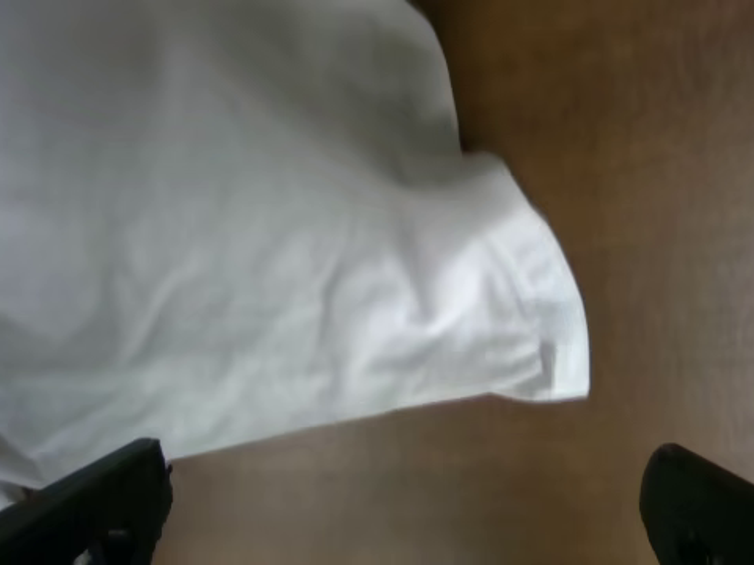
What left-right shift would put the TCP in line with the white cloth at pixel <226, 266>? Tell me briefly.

Best guess: 7.4 cm left.

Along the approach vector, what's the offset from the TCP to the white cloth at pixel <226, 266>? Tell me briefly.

Around 12.0 cm to go.

